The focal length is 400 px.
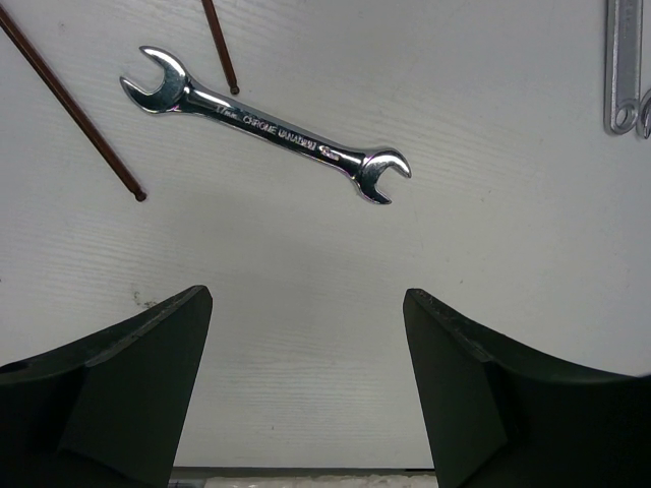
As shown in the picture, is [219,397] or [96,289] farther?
[219,397]

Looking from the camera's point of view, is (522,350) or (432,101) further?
(432,101)

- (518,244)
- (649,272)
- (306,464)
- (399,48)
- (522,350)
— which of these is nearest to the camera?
(522,350)

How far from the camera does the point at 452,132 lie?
273mm

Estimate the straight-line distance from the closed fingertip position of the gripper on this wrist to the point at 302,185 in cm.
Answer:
12.4

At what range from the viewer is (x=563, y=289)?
348 millimetres

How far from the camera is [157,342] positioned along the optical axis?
0.339 feet

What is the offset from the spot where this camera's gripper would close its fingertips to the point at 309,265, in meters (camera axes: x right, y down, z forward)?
(-0.003, -0.006, 0.129)

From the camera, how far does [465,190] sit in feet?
0.95

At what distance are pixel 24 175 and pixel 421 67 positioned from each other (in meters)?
0.24

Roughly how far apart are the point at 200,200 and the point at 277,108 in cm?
7.3

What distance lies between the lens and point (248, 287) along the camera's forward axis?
0.27 meters

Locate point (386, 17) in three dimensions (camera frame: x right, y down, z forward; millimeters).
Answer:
(39, -140, 238)

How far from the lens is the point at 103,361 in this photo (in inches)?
3.10

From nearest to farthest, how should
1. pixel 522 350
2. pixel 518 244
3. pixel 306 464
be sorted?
pixel 522 350, pixel 518 244, pixel 306 464

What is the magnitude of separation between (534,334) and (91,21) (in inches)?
15.71

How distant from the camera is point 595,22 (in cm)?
27.3

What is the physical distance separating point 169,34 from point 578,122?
0.29 meters

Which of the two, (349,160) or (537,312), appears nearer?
(349,160)

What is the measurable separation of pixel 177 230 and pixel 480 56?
0.23 metres

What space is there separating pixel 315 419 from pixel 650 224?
0.34 m

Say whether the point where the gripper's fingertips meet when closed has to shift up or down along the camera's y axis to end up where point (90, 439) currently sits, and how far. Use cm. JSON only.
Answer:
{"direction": "down", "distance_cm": 1.9}

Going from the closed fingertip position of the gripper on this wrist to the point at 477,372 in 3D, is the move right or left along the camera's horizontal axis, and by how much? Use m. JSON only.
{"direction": "right", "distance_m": 0.038}

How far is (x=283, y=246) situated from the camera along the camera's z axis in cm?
26.9

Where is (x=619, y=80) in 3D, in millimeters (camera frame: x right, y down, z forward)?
(218, -124, 287)

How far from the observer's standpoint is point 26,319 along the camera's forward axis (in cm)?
24.3

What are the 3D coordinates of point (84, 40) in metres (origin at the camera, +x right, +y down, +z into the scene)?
(-0.123, -0.109, 0.204)
